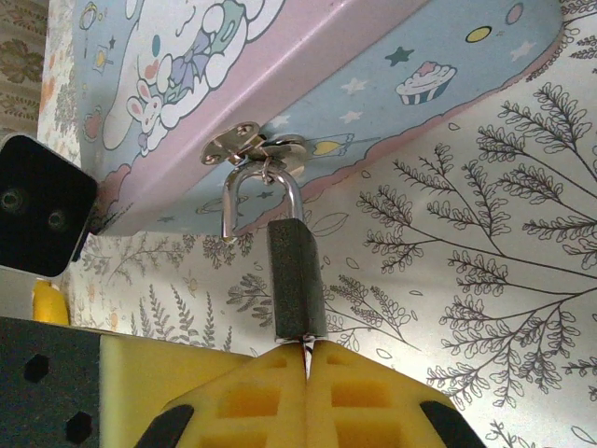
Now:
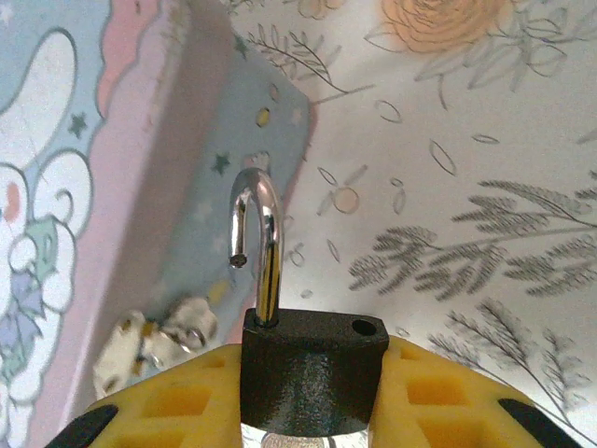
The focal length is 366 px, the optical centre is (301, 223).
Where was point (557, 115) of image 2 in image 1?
out of view
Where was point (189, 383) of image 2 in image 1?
on the gripper
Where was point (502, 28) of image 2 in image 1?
out of view
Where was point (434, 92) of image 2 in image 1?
out of view
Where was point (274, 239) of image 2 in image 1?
moved
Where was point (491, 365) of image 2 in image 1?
[536, 150]
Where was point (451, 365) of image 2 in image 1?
on the gripper
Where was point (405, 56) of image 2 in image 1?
out of view
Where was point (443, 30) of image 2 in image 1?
out of view
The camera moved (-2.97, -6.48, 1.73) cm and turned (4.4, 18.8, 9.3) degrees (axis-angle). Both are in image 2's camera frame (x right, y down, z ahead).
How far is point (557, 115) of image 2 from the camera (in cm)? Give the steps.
Same point in image 1: out of view, so can't triangulate
Depth ≈ 10.7 cm
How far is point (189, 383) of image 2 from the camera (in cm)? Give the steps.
Same point in image 1: it moves with the camera, so can't triangulate
Depth ≈ 7.1 cm
